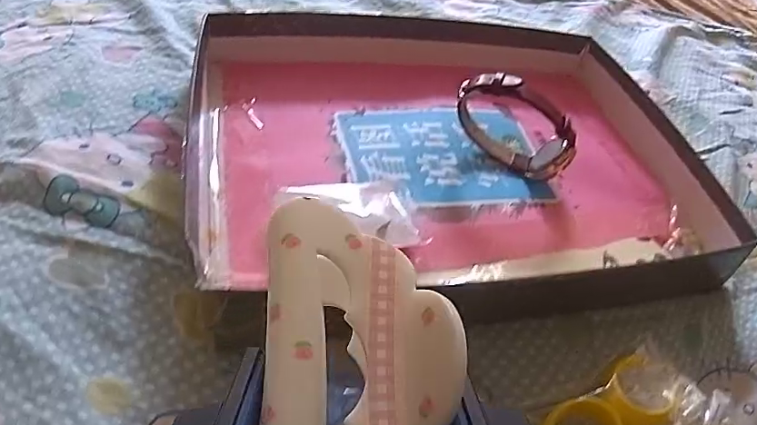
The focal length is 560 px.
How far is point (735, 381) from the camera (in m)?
0.24
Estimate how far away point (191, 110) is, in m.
0.27
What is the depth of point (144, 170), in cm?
28.1
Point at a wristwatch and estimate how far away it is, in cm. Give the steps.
Location: (553, 153)
Edge pixels: (461, 84), (568, 164)
Size in pixels = √((568 − 461)² + (164 − 84)²) = 134 px
True size ≈ 7.6 cm
Distance from the camera = focal length × true size / size in pixels = 560 × 7.6 / 134 = 31.8 cm
